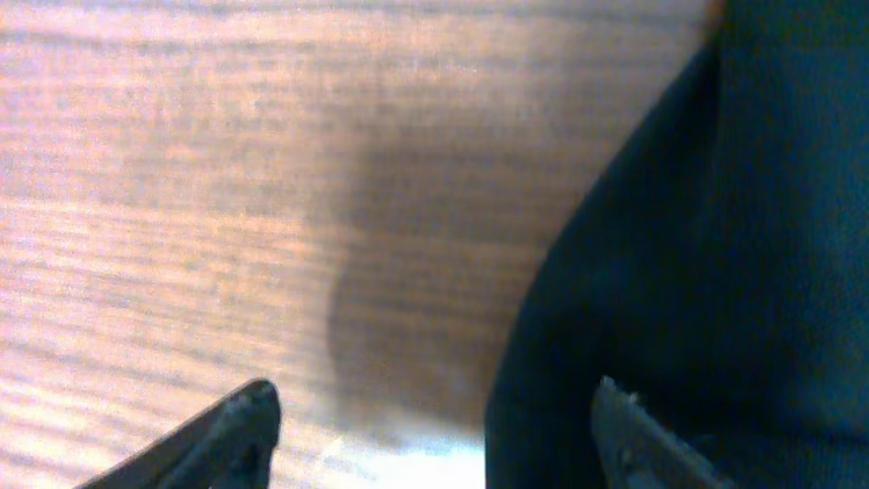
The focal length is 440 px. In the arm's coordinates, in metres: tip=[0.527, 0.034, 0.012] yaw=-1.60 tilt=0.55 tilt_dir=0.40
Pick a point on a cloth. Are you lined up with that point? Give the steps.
Cloth: at (698, 296)
Going straight down, the gripper lands at: (449, 380)
Offset right in the picture ≈ 0.056 m
Offset up in the picture ≈ 0.023 m
Picture right, in the arm's axes = (cos(yaw), sin(yaw)) = (cos(-1.60), sin(-1.60)) = (-0.029, -1.000)
Picture up, in the arm's axes = (-sin(yaw), cos(yaw)) = (1.000, -0.029)
Move = offset right * picture right + offset up * picture up = 0.056 * (-0.029, -1.000) + 0.023 * (1.000, -0.029) = (0.021, -0.057) m
Goal = tip + move = (0.527, 0.034) + (0.021, -0.057) = (0.548, -0.023) m
Distance to move = sqrt(0.021^2 + (-0.057)^2) = 0.061 m
Lined up (within 0.02 m)? 0.061 >= 0.02, so no
